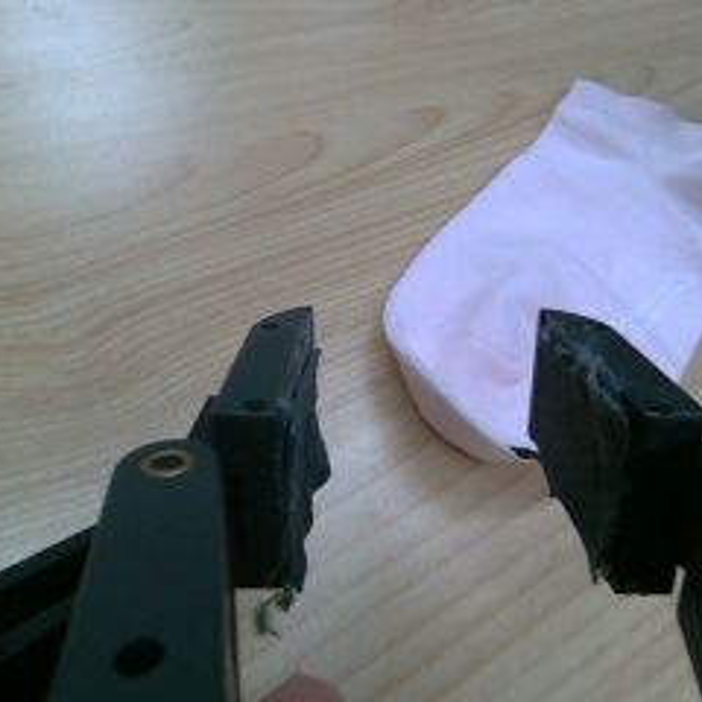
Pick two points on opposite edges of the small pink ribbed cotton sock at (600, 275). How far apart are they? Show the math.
Actual size ≈ 8.1 cm
Opposite edges: (496, 179), (689, 357)
Apparent size = √((689 - 496)² + (357 - 179)²) = 263 px
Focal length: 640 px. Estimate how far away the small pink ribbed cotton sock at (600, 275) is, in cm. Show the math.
Depth = focal length × actual size / apparent size = 640 × 8.1 / 263 = 19.7 cm
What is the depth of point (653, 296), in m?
0.195
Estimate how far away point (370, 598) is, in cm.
13.1
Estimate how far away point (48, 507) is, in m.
0.125
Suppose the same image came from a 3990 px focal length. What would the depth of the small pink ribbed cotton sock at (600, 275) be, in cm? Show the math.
Depth = focal length × actual size / apparent size = 3990 × 8.1 / 263 = 122.9 cm
